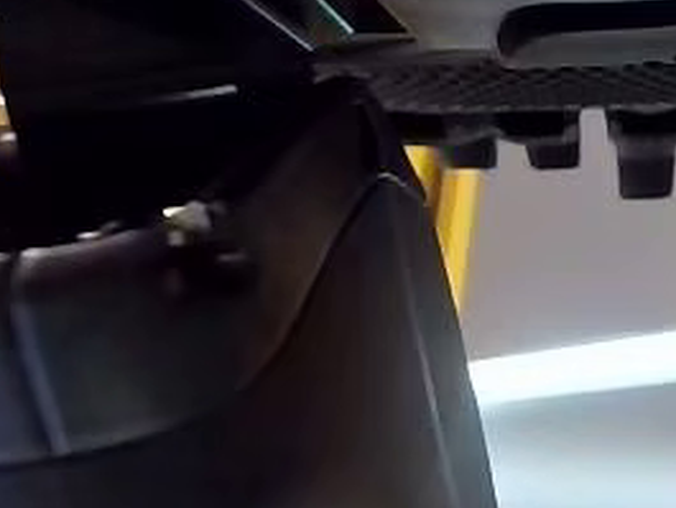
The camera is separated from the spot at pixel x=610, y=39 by 6.3 centimeters.
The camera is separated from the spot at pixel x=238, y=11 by 6.7 centimeters.
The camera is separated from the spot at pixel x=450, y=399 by 7.6 centimeters.
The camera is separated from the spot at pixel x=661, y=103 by 8.4 centimeters.
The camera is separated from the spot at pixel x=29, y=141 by 7.2 centimeters.
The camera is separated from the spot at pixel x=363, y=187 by 6.7 centimeters.
